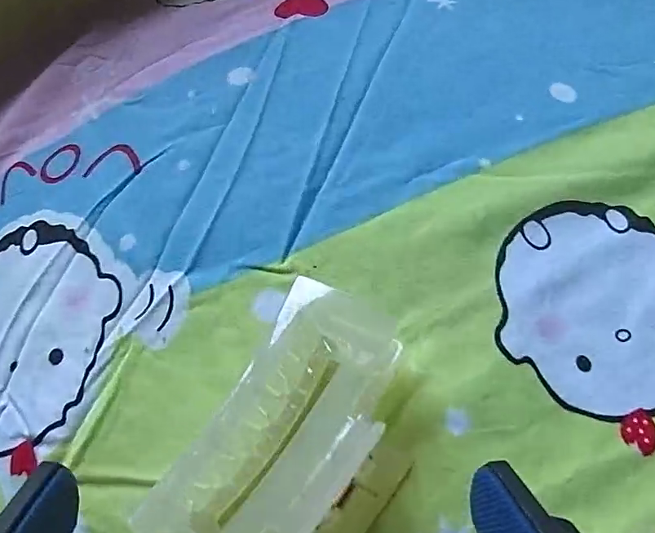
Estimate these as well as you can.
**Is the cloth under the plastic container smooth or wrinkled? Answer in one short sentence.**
The cloth is wrinkled, with several creases in it.

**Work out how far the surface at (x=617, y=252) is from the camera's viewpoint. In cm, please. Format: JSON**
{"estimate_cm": 14.1}

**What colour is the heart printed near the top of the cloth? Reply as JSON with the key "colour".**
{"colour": "red"}

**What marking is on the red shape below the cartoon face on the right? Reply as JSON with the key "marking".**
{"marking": "white dots"}

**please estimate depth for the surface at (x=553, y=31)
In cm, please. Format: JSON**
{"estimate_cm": 18.7}

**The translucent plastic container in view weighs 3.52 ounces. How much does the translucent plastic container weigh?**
3.52 ounces

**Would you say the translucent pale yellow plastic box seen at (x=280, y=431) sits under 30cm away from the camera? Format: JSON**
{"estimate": true}

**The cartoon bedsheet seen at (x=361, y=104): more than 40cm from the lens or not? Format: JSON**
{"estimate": false}

